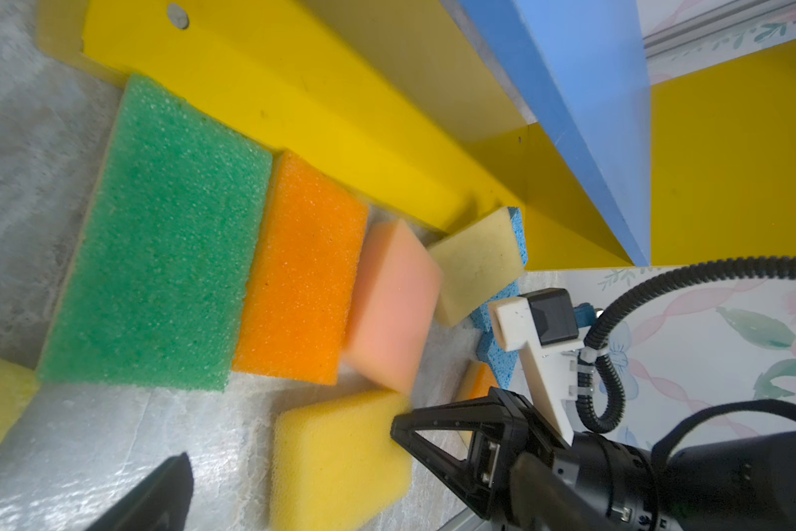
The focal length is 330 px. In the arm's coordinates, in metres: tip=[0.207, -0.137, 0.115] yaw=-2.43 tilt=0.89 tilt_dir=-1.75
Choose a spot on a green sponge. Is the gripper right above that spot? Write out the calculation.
Green sponge: at (151, 302)
Where the gripper would land: (202, 397)
Offset right in the picture ≈ -0.028 m
Offset up in the picture ≈ 0.045 m
Picture right, in the arm's axes = (cos(yaw), sin(yaw)) = (cos(-2.43), sin(-2.43)) = (-0.757, -0.653)
Picture up, in the arm's axes = (-sin(yaw), cos(yaw)) = (0.653, -0.757)
Move = offset right * picture right + offset up * picture up = -0.028 * (-0.757, -0.653) + 0.045 * (0.653, -0.757) = (0.051, -0.016) m
Goal = tip + move = (0.207, -0.137) + (0.051, -0.016) = (0.258, -0.153) m
Distance to move = sqrt(0.051^2 + (-0.016)^2) = 0.053 m
Lined up (within 0.02 m)? 0.053 >= 0.02, so no
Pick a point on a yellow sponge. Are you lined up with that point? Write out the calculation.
Yellow sponge: at (340, 465)
Where the gripper would land: (202, 397)
Offset right in the picture ≈ 0.074 m
Offset up in the picture ≈ -0.048 m
Picture right, in the arm's axes = (cos(yaw), sin(yaw)) = (cos(-2.43), sin(-2.43)) = (-0.757, -0.653)
Picture up, in the arm's axes = (-sin(yaw), cos(yaw)) = (0.653, -0.757)
Move = offset right * picture right + offset up * picture up = 0.074 * (-0.757, -0.653) + (-0.048) * (0.653, -0.757) = (-0.087, -0.012) m
Goal = tip + move = (0.207, -0.137) + (-0.087, -0.012) = (0.120, -0.149) m
Distance to move = sqrt((-0.087)^2 + (-0.012)^2) = 0.088 m
Lined up (within 0.02 m)? 0.088 >= 0.02, so no
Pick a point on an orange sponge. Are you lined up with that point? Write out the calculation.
Orange sponge: at (300, 283)
Where the gripper would land: (202, 397)
Offset right in the picture ≈ 0.046 m
Offset up in the picture ≈ 0.054 m
Picture right, in the arm's axes = (cos(yaw), sin(yaw)) = (cos(-2.43), sin(-2.43)) = (-0.757, -0.653)
Picture up, in the arm's axes = (-sin(yaw), cos(yaw)) = (0.653, -0.757)
Move = offset right * picture right + offset up * picture up = 0.046 * (-0.757, -0.653) + 0.054 * (0.653, -0.757) = (0.000, -0.071) m
Goal = tip + move = (0.207, -0.137) + (0.000, -0.071) = (0.207, -0.208) m
Distance to move = sqrt(0.000^2 + (-0.071)^2) = 0.071 m
Lined up (within 0.02 m)? 0.071 >= 0.02, so no
